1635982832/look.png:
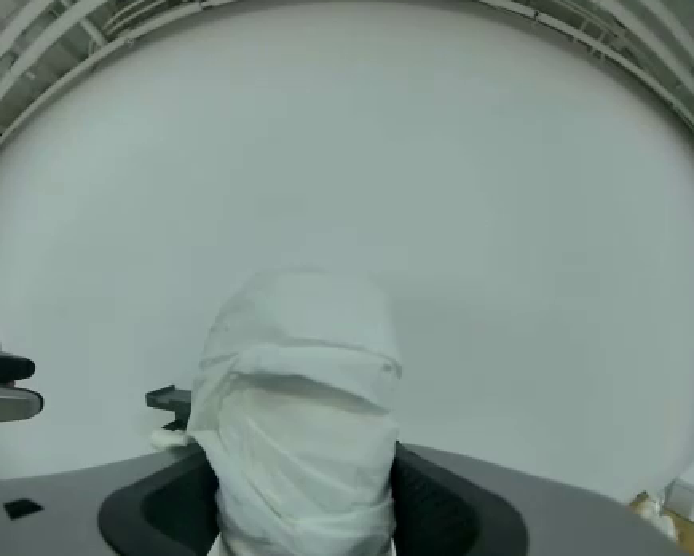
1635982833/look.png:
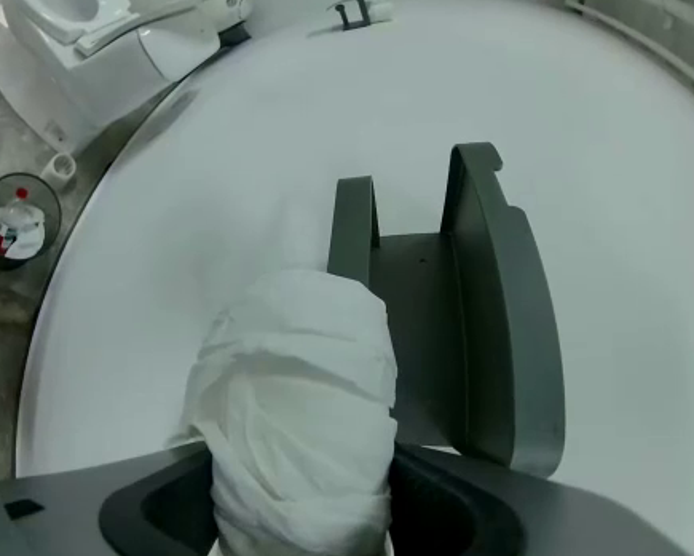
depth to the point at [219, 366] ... 6.6cm
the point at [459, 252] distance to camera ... 17.7cm
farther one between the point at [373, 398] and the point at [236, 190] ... The point at [236, 190]
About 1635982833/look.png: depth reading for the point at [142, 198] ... 33.6cm
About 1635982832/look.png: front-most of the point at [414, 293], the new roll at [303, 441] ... The new roll at [303, 441]
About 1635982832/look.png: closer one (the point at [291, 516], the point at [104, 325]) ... The point at [291, 516]
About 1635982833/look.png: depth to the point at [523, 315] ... 8.1cm
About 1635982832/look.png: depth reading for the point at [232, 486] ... 6.0cm
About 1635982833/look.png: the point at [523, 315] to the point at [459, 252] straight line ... 10.2cm
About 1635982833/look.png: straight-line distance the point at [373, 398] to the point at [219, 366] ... 5.1cm
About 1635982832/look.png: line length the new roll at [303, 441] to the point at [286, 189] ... 46.1cm
